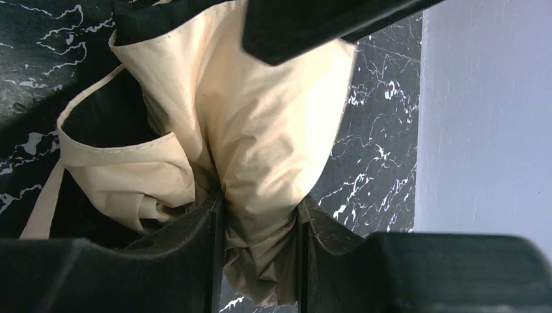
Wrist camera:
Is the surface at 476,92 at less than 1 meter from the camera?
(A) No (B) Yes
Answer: B
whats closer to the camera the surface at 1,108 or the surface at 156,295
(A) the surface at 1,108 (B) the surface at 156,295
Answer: B
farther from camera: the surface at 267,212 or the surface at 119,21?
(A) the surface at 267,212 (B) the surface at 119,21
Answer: A
